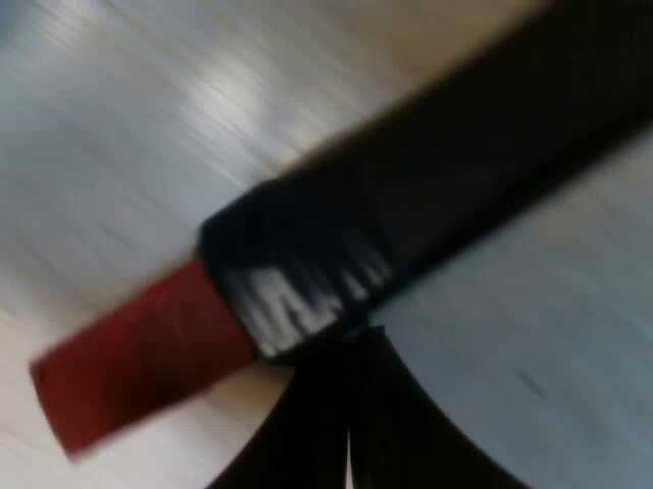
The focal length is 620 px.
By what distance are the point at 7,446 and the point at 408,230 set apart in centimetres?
10.4

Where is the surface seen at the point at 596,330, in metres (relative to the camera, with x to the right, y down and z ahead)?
(0.043, 0.012, 0.103)

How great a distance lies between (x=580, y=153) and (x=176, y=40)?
0.069 m

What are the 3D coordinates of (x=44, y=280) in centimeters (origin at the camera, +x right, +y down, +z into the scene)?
(-5.8, 0.5, 12.5)

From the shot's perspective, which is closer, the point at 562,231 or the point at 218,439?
the point at 562,231

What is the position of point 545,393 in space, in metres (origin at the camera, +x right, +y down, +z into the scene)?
(0.036, 0.024, 0.109)

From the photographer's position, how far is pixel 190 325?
122 millimetres

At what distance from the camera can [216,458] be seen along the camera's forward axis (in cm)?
13.0

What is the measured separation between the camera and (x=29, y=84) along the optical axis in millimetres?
111

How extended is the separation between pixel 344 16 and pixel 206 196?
3.9 centimetres

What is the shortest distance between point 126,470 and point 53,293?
4.2 cm

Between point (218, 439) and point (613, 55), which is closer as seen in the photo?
point (613, 55)

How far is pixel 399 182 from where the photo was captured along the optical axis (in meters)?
0.108

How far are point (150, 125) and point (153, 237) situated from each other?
2.1 centimetres

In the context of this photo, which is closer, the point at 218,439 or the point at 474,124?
the point at 474,124

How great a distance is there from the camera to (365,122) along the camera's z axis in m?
0.103

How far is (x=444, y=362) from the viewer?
0.364 feet

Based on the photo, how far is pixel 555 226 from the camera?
99 millimetres

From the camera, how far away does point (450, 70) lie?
10.1 centimetres

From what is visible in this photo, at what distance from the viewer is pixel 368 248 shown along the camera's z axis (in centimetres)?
11.4
